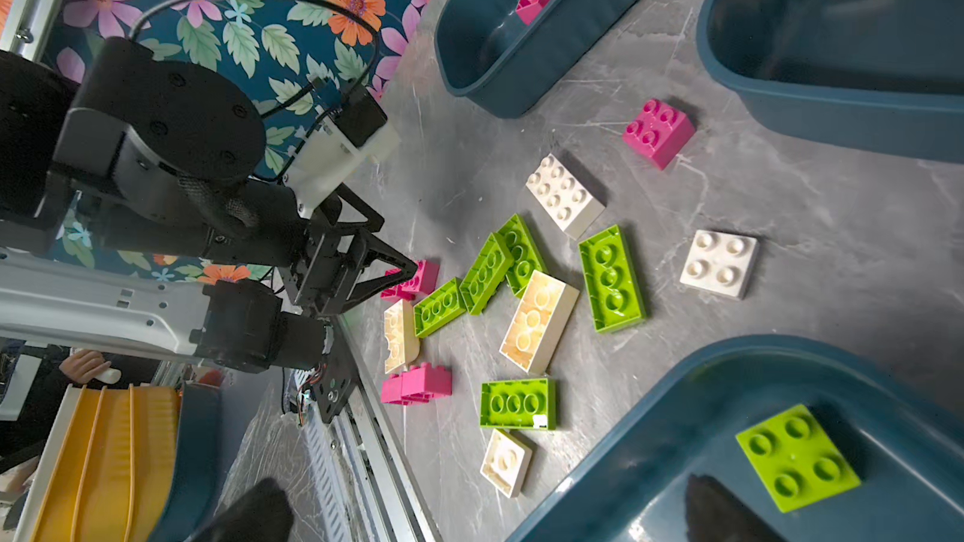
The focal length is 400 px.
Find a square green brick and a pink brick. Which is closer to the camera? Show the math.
Square green brick: at (805, 472), depth ≈ 16.5 cm
Pink brick: at (661, 131), depth ≈ 26.3 cm
Compare the depths: 16.5 < 26.3
Closer: square green brick
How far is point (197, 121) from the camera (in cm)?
19.8
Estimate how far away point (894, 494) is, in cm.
16.0
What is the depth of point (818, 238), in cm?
20.4
